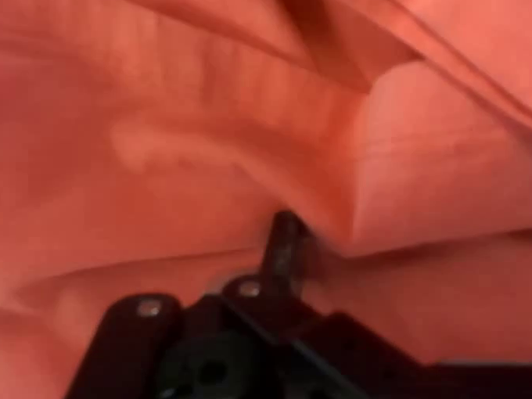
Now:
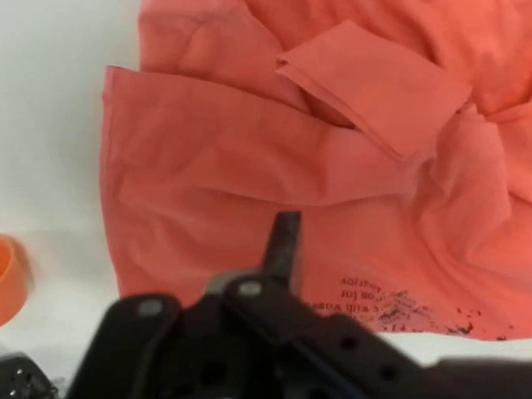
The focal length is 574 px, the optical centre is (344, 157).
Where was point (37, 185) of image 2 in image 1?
out of view
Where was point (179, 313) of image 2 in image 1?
on the gripper
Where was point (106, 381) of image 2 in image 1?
on the gripper
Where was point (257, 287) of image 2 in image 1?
on the gripper
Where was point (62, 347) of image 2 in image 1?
out of view
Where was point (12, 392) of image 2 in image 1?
out of view
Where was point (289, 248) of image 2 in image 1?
on the gripper
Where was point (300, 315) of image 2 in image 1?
on the gripper
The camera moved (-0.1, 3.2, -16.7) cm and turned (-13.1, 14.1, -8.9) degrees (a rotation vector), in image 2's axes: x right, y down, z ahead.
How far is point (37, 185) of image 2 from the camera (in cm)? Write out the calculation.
Same point in image 1: out of view, so can't triangulate
Depth by eye ≈ 37.6 cm
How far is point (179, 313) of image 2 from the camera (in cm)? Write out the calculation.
Same point in image 1: it moves with the camera, so can't triangulate
Depth by eye ≈ 10.9 cm
